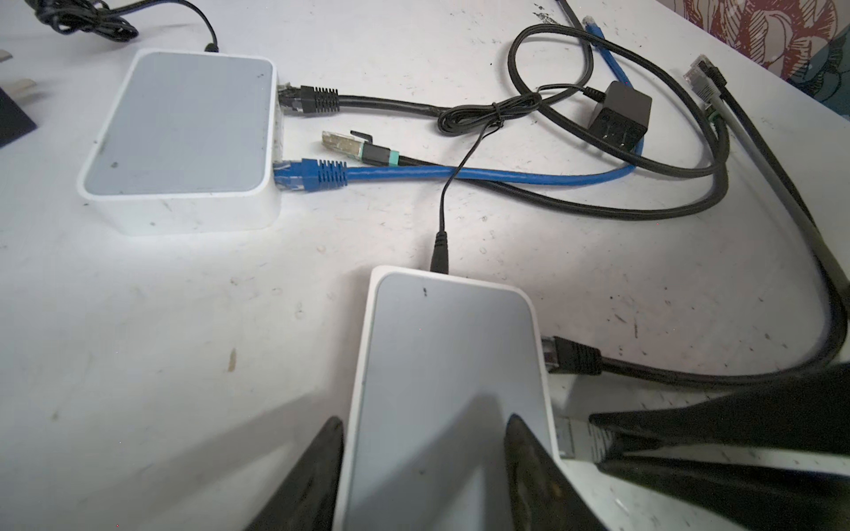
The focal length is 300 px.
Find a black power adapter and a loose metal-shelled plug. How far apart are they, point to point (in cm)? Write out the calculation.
Black power adapter: pixel (621, 120), depth ≈ 22.2 cm
Loose metal-shelled plug: pixel (342, 143), depth ≈ 16.4 cm
Offset in the image plane ≈ 19.6 cm
Depth offset = 22.2 - 16.4 = 5.8 cm
Total distance = √(offset in the image plane² + depth offset²) = √(19.6² + 5.8²) = 20.4 cm
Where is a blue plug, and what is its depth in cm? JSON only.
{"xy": [312, 175], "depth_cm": 14.7}
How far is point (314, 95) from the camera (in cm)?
17.7
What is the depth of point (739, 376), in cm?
15.2
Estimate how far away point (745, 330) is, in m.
0.169
